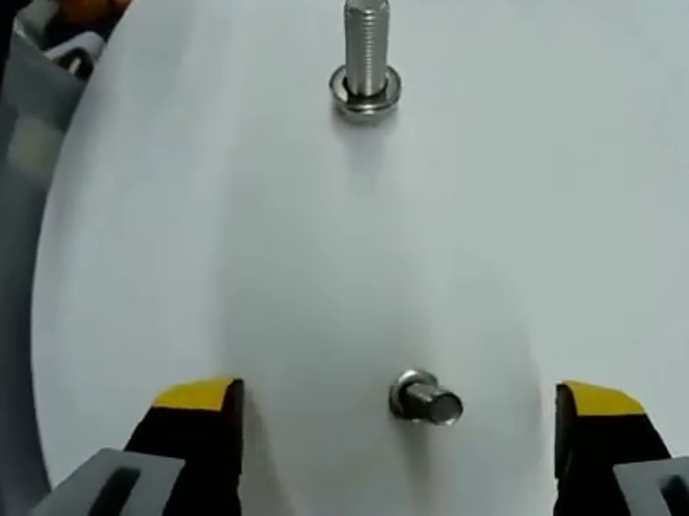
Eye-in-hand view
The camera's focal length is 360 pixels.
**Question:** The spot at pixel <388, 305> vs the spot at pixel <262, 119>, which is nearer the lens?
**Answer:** The spot at pixel <388, 305>

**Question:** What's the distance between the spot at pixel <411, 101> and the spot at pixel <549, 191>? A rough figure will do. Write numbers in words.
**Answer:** Eighty-seven millimetres

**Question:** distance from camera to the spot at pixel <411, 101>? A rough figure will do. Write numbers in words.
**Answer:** One hundred seventy-six millimetres

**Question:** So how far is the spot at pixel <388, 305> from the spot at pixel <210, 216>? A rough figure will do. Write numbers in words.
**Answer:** Ninety-two millimetres

